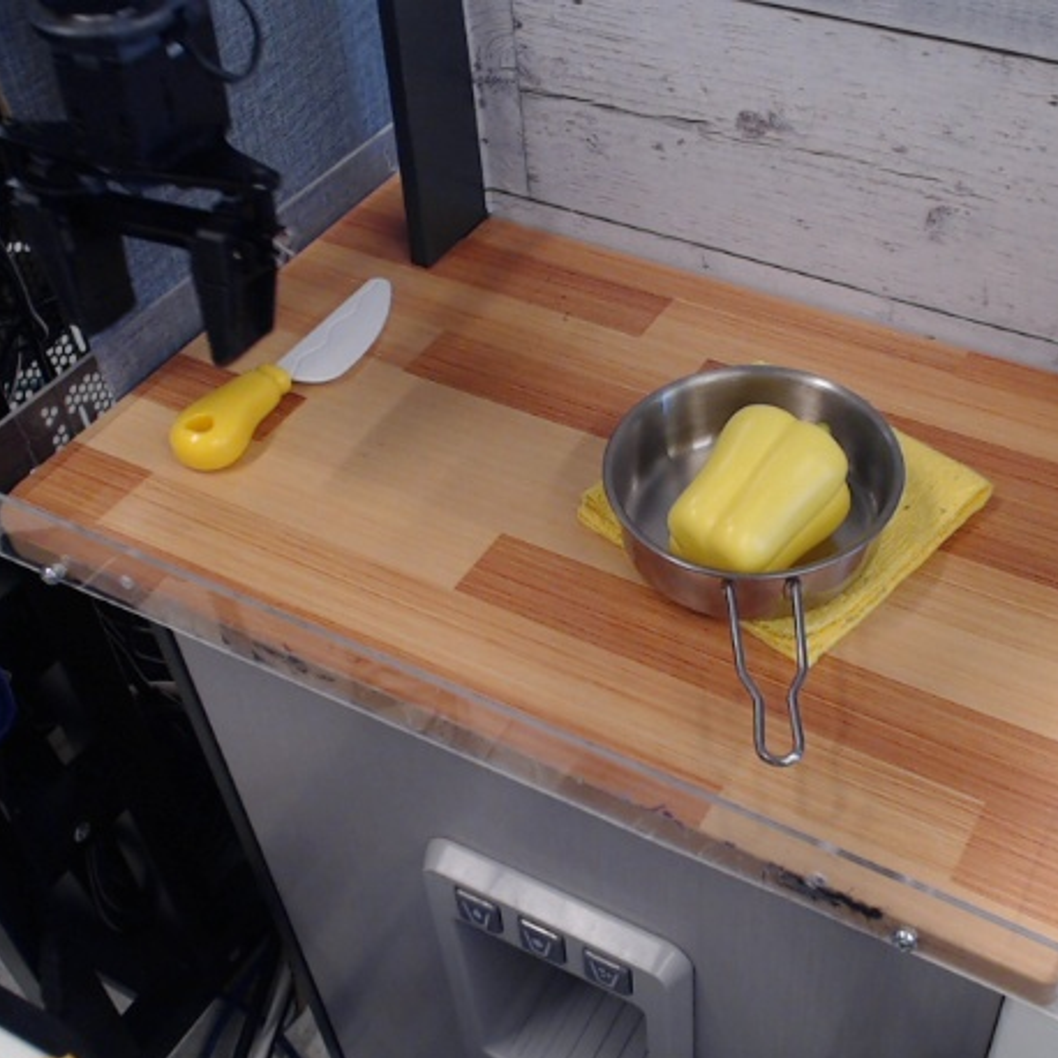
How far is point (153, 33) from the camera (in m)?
0.412
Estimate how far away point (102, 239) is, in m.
0.481
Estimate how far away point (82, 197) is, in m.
0.461
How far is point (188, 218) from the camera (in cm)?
45.2
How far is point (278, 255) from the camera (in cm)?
44.8
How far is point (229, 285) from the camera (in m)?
0.447
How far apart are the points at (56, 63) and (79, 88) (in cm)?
0.9
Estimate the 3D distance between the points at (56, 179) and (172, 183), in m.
0.052
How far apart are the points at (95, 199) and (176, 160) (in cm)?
3.7
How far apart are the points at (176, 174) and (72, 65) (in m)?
0.041
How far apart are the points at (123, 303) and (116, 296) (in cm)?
0.5
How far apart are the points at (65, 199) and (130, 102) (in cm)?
5.6
